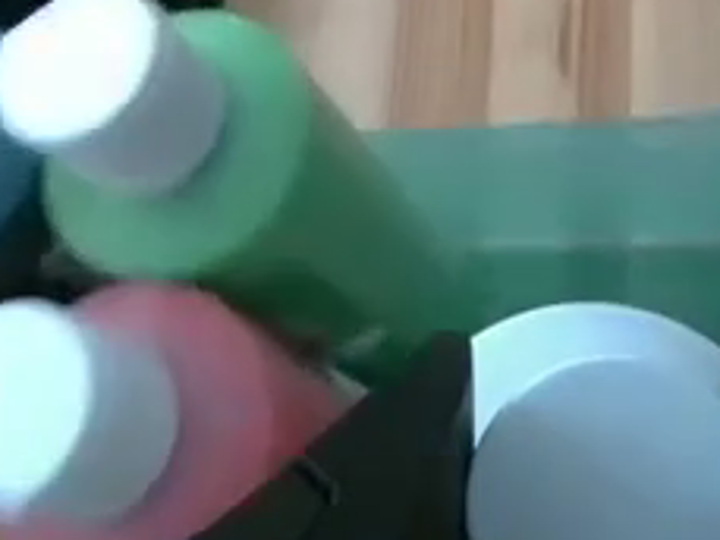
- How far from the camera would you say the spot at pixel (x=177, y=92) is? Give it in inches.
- About 6 in.
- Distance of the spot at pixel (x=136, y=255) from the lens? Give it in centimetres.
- About 18 cm.
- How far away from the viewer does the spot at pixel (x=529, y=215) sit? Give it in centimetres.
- About 31 cm.
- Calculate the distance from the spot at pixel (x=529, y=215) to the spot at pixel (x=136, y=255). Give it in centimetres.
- About 16 cm.
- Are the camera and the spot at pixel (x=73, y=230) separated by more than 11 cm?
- Yes.
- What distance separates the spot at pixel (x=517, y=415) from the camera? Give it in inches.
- About 4 in.
